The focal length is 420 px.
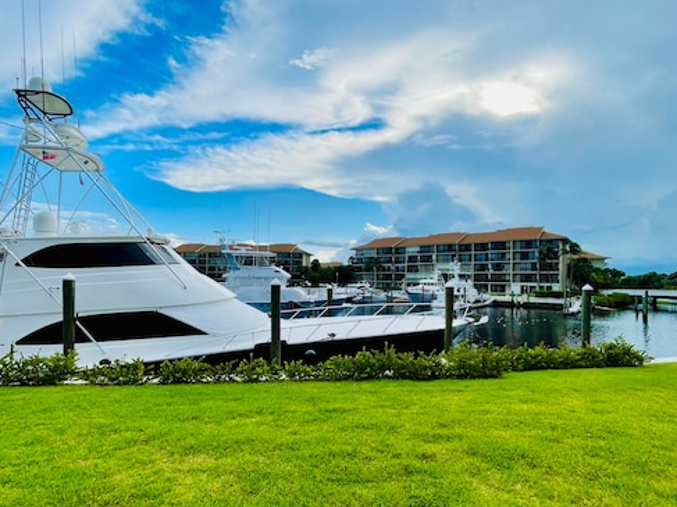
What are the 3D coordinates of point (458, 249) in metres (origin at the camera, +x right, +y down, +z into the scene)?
(19.48, -0.40, 69.81)

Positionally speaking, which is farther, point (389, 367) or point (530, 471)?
point (389, 367)

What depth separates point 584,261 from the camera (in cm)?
5883

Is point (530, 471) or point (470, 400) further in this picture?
point (470, 400)

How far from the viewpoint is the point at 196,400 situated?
5.56 metres

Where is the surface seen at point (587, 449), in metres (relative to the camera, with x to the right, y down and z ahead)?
(2.27, 1.81, 3.82)

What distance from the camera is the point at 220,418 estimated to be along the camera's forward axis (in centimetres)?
469

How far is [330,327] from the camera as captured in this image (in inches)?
471

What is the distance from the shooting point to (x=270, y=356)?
952 centimetres

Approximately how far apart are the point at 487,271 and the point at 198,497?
67.5 metres

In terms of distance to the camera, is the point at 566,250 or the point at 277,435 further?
the point at 566,250

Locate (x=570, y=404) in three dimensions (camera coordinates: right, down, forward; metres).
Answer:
(3.00, 1.98, 5.43)

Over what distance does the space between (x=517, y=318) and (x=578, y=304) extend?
39.5 ft

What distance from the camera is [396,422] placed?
457 cm

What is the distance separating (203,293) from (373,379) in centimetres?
534

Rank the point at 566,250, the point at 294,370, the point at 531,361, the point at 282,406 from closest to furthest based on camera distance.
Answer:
1. the point at 282,406
2. the point at 294,370
3. the point at 531,361
4. the point at 566,250

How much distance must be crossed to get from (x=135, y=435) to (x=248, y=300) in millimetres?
29379

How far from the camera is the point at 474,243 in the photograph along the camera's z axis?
222ft

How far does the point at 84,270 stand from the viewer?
9470 mm

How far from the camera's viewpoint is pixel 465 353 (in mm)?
7907

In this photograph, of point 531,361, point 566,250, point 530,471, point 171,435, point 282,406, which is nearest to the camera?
point 530,471

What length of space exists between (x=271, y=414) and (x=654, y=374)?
25.0 ft

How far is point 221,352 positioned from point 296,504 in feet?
23.1
